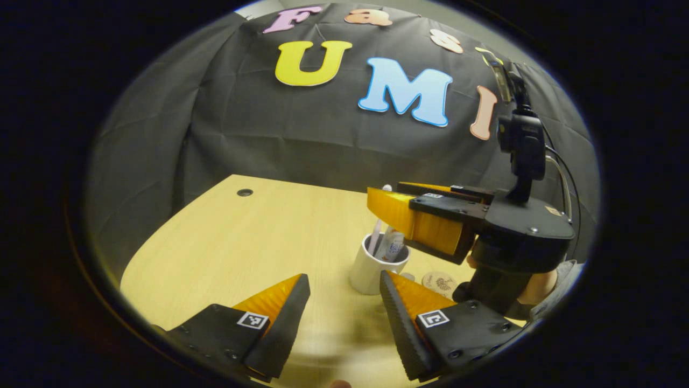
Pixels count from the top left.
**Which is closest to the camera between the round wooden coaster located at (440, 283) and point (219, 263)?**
Point (219, 263) sits closer.

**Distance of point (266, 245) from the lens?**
That's 13.9in.

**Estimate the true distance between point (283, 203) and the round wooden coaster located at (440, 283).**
roughly 20.7in

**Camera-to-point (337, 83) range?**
About 22.4in from the camera.

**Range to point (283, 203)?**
21.4in, roughly.

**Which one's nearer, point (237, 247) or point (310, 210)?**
point (237, 247)

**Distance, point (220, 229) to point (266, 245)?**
Just about 5.9in.

